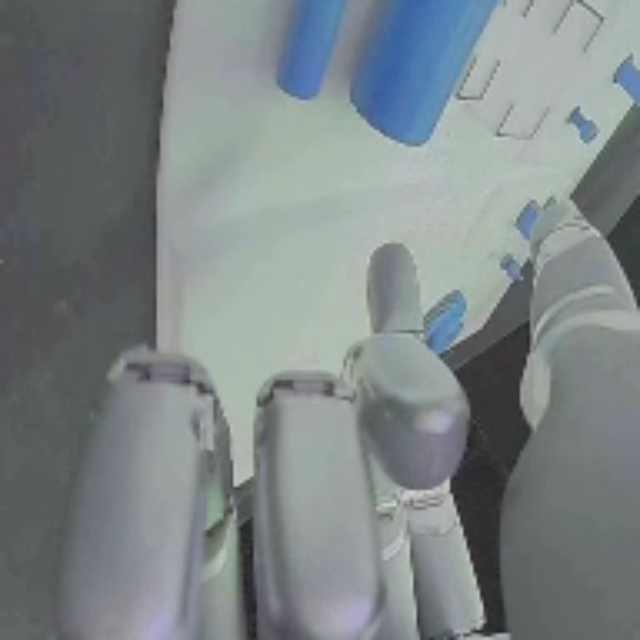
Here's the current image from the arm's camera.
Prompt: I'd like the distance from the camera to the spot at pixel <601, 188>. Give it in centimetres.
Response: ~47.0 centimetres

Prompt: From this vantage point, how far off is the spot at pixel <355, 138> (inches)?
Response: ~7.2 inches

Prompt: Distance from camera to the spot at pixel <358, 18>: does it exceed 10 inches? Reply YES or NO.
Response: NO

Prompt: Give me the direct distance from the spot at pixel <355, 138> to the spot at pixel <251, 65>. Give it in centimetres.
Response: ~5.9 centimetres

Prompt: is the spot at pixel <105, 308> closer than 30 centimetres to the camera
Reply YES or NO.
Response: YES

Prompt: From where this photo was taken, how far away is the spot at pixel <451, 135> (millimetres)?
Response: ~218 millimetres

